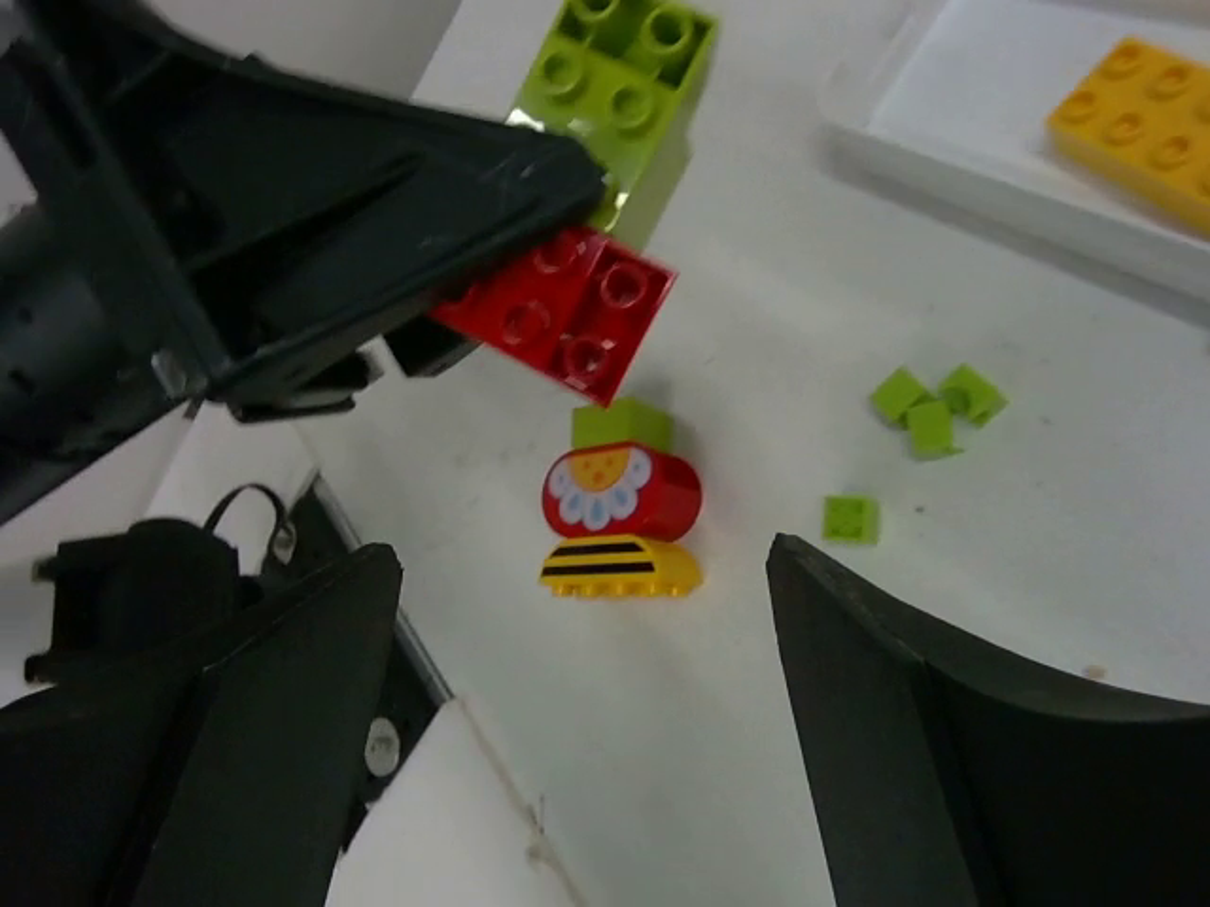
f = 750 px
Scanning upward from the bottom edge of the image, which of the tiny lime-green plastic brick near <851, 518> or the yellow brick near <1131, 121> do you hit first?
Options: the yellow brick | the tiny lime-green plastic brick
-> the tiny lime-green plastic brick
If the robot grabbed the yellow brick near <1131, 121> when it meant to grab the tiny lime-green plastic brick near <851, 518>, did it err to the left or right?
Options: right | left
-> right
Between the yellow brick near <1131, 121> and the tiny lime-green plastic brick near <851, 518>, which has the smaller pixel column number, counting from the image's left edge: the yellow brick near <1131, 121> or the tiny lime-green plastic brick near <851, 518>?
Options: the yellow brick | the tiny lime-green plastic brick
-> the tiny lime-green plastic brick
